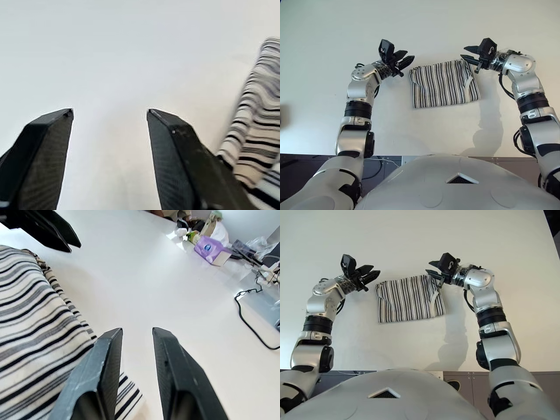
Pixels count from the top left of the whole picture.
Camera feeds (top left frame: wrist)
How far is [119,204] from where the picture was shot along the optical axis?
110 mm

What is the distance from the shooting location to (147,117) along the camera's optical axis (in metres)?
0.10

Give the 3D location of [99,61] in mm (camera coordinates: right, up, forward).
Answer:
(-38, 41, 187)

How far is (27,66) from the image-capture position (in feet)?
0.54

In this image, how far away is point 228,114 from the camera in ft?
0.58

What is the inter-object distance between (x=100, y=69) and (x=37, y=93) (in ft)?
0.20

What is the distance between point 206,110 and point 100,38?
0.416 feet

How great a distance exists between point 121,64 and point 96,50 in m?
0.03

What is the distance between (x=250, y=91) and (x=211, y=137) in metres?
0.07

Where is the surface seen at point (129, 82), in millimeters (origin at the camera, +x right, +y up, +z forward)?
(-10, 20, 179)

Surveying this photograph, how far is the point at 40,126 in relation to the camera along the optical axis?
2.63 inches

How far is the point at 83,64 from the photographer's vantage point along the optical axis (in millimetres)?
180

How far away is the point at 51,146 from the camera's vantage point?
6.8 centimetres

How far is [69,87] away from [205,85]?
0.403 feet

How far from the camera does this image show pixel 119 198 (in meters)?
0.11

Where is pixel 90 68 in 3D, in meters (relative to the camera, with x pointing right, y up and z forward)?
(-0.045, 0.033, 0.179)

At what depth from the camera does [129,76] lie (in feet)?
0.60
